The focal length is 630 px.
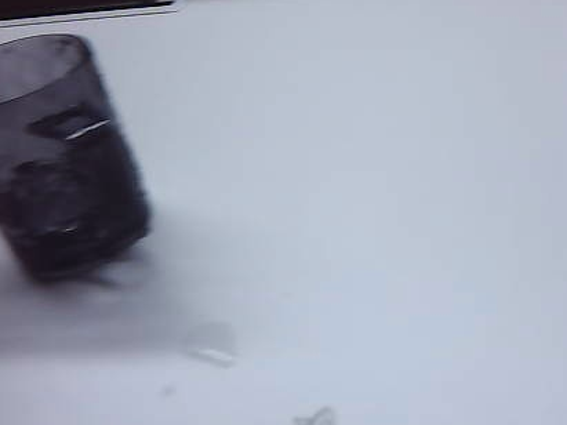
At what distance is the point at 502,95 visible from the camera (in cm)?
38.0

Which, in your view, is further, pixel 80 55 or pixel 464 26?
pixel 464 26

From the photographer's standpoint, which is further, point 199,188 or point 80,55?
point 199,188

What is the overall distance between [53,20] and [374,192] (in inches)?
18.26

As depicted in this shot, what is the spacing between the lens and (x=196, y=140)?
0.41 m

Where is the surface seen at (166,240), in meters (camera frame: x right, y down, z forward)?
(-0.061, 0.015, 0.337)

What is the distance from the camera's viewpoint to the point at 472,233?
29.2cm

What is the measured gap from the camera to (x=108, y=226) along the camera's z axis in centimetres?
32.0

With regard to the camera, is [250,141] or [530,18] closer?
[250,141]

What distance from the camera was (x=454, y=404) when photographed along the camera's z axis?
227mm

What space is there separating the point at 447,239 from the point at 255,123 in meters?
0.17

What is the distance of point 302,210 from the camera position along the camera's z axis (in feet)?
1.09

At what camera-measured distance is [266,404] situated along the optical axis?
24.5cm

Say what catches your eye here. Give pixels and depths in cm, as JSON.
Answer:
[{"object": "cup", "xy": [39, 151], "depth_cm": 28.8}]

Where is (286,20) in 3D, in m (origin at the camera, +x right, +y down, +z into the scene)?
(0.002, -0.168, 0.545)

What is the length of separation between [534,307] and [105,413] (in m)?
0.18

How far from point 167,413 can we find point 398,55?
0.30m

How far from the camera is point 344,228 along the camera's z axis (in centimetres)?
31.4
